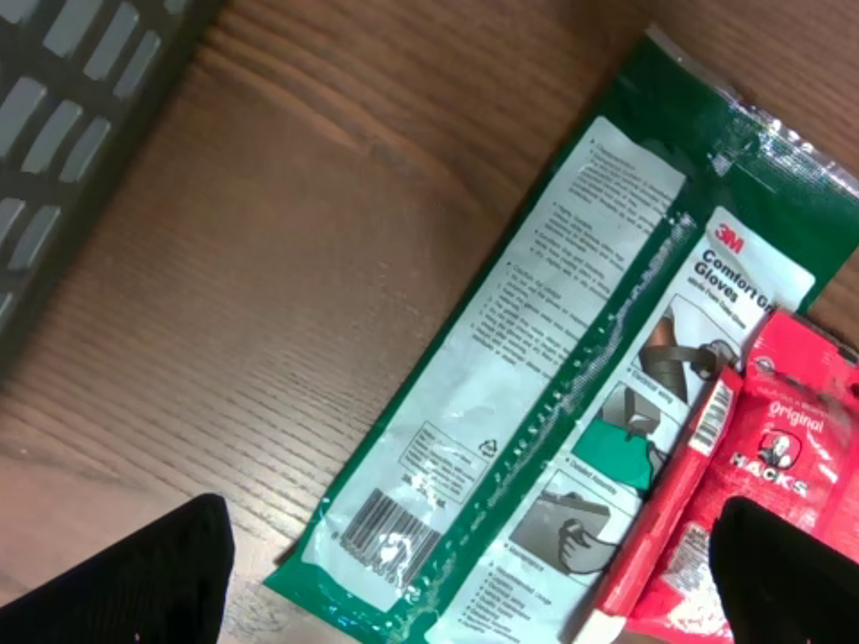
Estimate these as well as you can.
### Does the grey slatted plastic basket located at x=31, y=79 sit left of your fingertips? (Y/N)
Y

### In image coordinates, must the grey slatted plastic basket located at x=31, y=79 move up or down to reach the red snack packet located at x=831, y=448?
down

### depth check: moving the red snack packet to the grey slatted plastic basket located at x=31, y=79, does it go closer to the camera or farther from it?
closer

